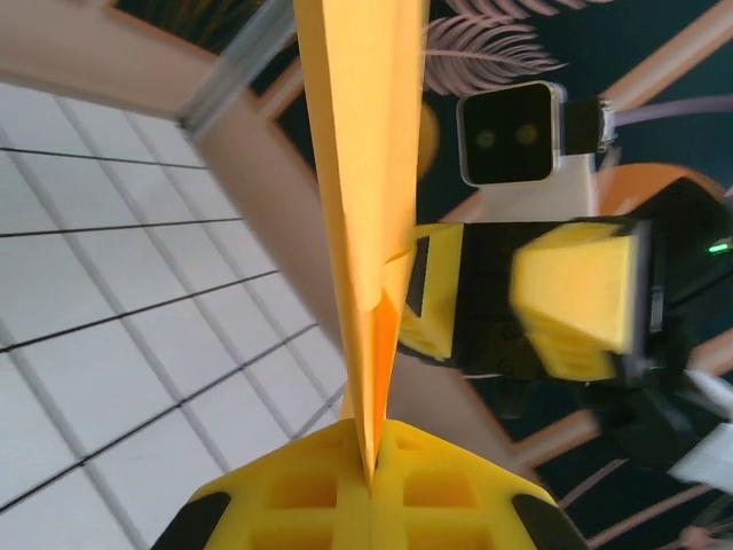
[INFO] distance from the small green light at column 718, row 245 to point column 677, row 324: 4.9cm
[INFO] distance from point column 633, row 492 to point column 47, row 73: 97.0cm
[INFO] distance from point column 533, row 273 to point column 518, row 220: 10.3cm
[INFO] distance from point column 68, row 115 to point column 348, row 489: 62.8cm
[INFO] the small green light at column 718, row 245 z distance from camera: 22.7cm
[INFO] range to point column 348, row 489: 6.4cm
